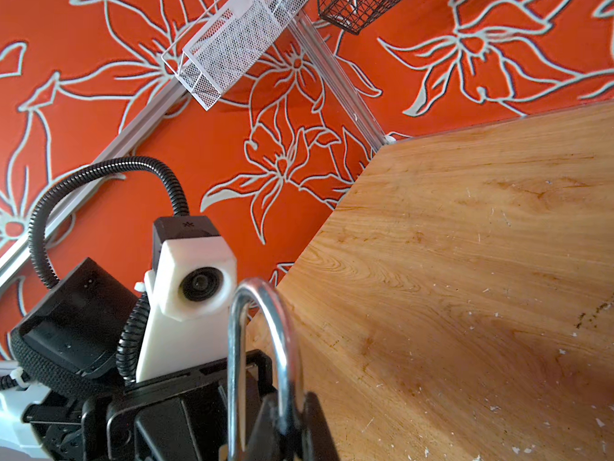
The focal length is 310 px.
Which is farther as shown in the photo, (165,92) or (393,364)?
(165,92)

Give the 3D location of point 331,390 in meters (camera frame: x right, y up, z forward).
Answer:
(0.033, -0.205, 0.419)

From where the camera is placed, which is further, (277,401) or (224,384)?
(224,384)

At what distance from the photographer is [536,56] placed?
470 millimetres

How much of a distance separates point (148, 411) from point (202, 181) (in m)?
0.580

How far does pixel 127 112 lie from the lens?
1.918 feet

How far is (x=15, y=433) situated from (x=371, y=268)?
1.513 feet

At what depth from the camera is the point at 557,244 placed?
348 millimetres

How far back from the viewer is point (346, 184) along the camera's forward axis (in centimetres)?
83.4

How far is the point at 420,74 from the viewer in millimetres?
624

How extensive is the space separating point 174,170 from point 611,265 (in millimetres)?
675

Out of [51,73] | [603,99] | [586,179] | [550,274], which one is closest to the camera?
[550,274]

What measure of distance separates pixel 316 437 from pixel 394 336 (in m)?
0.365

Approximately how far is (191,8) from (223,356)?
68.7 centimetres

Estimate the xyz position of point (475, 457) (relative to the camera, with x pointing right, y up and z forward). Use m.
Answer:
(0.146, -0.185, 0.273)

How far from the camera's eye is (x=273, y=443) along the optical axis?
0.237ft

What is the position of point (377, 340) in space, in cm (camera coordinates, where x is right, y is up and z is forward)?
(9.5, -14.0, 42.3)

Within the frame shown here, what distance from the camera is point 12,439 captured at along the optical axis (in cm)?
22.4

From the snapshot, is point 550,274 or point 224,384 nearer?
point 224,384

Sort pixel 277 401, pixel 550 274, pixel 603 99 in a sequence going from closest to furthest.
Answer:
pixel 277 401, pixel 550 274, pixel 603 99

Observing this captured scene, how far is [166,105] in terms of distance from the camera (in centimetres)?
59.6

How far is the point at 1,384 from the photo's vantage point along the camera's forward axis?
0.790ft

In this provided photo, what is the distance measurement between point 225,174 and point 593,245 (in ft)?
2.005
